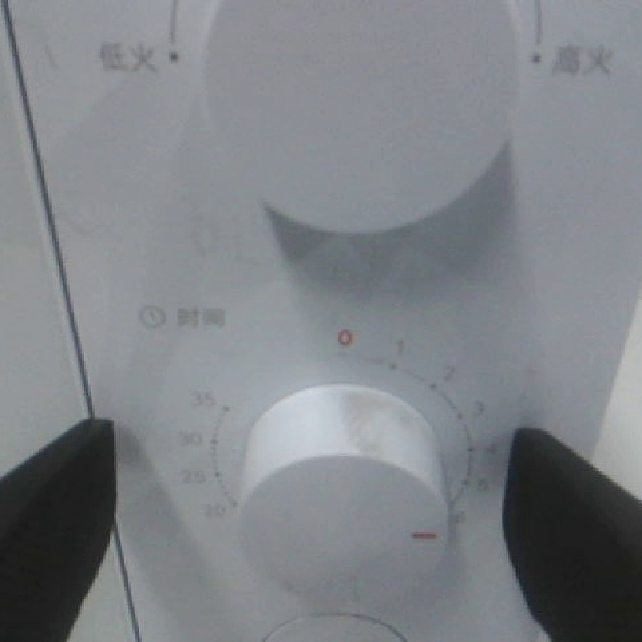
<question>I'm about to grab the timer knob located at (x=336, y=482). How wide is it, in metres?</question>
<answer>0.034 metres</answer>
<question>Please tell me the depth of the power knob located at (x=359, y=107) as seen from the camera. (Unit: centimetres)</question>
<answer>Estimated at 7.8 centimetres.</answer>
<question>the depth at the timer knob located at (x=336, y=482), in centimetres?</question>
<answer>I'd say 10.8 centimetres.</answer>
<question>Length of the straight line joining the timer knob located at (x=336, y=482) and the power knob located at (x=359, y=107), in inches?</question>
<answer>They're about 2.4 inches apart.</answer>
